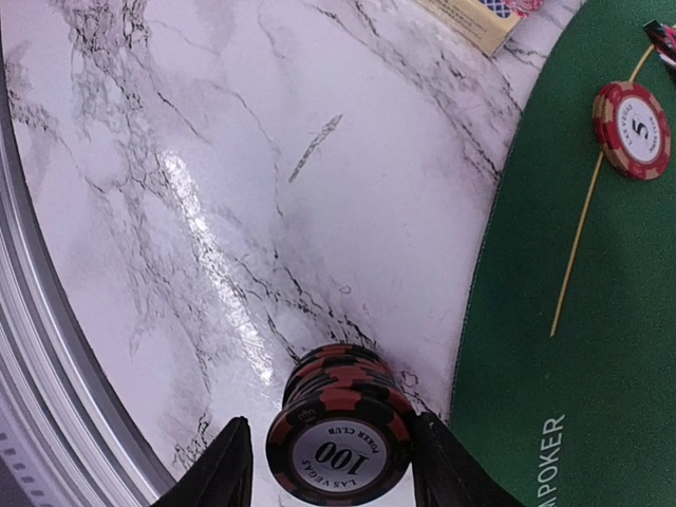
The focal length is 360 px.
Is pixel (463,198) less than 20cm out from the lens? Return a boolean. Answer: true
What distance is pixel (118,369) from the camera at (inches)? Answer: The camera is 5.1in from pixel (118,369).
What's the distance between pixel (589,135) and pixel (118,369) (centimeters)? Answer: ~21.1cm
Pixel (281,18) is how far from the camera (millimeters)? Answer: Roughly 115mm from the viewpoint.
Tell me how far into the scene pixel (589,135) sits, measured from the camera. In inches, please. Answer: Pixel (589,135) sits about 4.4in away.
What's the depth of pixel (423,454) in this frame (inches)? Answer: I'd say 3.2in.
